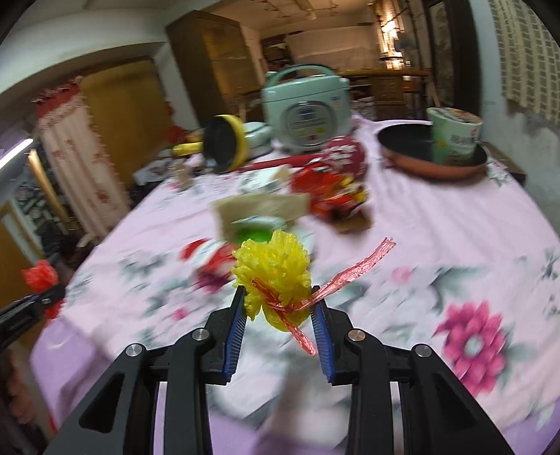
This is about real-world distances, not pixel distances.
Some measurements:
* **Euclidean the spot at column 217, row 92–the spot at column 249, row 292:** 247.0 cm
* **Euclidean the spot at column 391, row 130–the spot at column 347, row 195:** 33.2 cm
* **Euclidean the spot at column 442, row 356–the spot at column 245, row 334:** 18.2 cm
* **greater camera distance (the spot at column 245, row 334, the spot at column 391, row 130):** the spot at column 391, row 130
* **camera range to the spot at column 347, row 195:** 26.3 cm
* **measured depth of the spot at column 249, row 292:** 11.0 cm
* **distance from camera to the spot at column 241, row 107:** 117.0 cm
